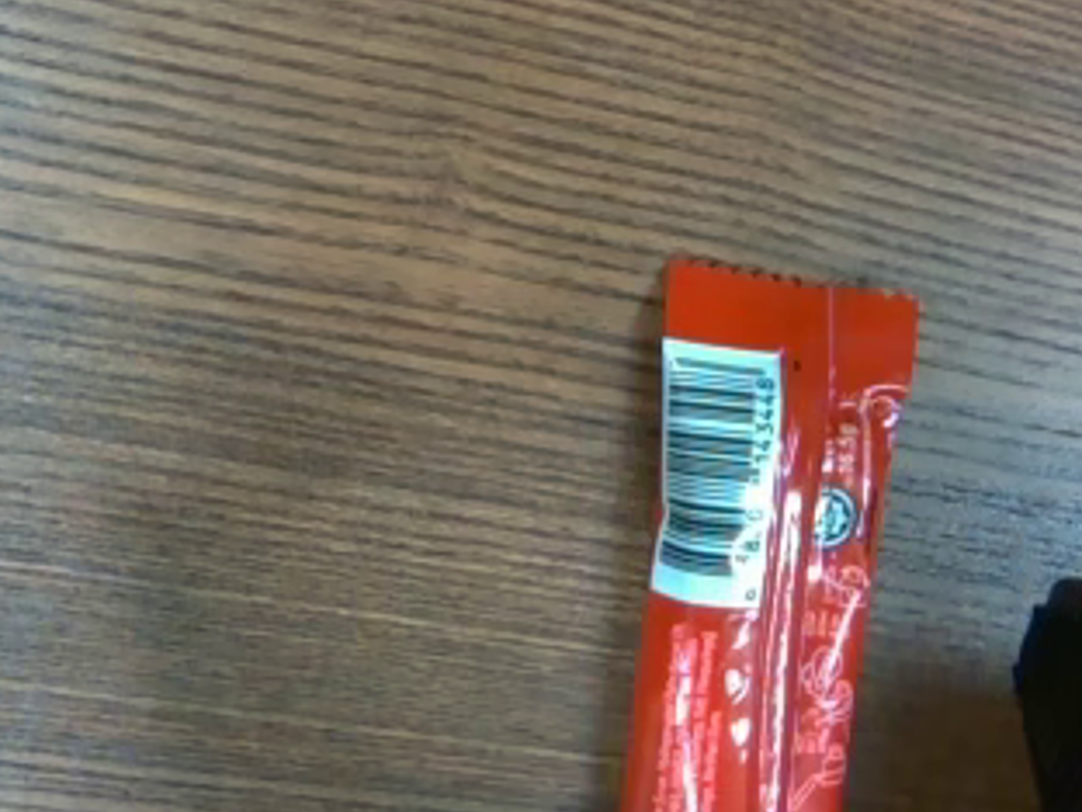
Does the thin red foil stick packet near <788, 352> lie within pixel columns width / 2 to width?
yes
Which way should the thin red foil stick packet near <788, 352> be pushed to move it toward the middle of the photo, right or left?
left
